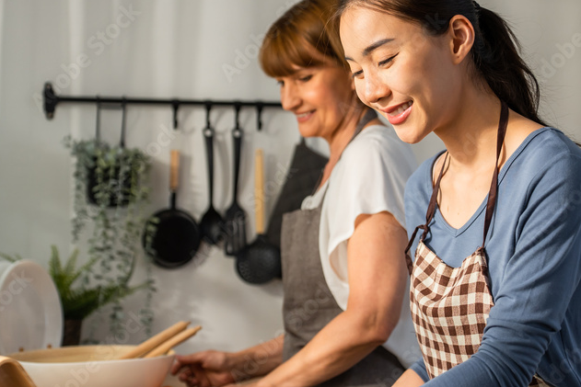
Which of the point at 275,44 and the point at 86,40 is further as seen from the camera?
the point at 86,40

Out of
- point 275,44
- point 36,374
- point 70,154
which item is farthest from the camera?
point 70,154

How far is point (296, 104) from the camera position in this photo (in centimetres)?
152

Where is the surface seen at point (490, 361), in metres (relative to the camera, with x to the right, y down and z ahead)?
(0.20, 0.16, 0.76)

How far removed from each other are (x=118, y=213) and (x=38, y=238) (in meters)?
0.22

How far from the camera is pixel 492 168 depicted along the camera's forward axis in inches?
37.4

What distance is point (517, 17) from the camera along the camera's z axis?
241 cm

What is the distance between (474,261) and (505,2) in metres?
1.71

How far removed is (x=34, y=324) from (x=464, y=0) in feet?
3.87

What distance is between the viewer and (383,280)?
49.6 inches

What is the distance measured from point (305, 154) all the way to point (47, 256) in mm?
755

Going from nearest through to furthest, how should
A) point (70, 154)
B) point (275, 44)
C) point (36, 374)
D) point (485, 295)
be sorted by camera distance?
point (485, 295) < point (36, 374) < point (275, 44) < point (70, 154)

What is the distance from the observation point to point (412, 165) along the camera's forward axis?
1356 millimetres

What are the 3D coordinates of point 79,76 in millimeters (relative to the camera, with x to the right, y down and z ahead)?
(-578, -321, 2198)

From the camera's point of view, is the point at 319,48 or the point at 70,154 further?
the point at 70,154

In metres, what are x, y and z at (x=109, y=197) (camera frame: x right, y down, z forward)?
(-0.48, 0.01, 2.11)

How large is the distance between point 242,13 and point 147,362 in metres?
1.26

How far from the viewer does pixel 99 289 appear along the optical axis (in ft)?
6.77

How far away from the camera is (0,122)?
7.07 ft

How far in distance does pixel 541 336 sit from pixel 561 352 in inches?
3.4

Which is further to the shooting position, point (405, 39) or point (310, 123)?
point (310, 123)

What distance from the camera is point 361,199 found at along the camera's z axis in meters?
1.29

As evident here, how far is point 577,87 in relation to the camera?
245 centimetres
